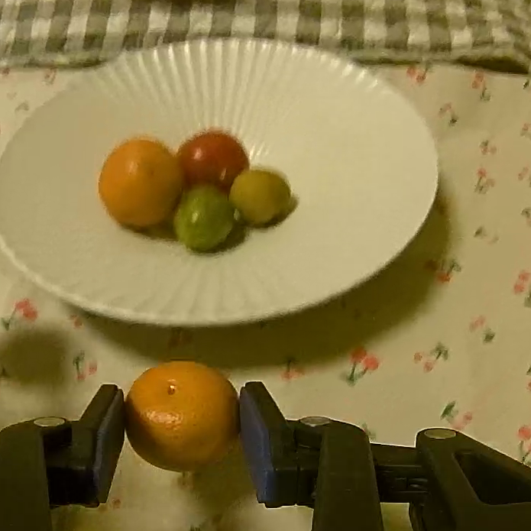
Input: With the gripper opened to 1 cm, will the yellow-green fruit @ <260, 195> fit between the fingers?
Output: No
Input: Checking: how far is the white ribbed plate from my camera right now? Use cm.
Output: Approx. 27.5 cm
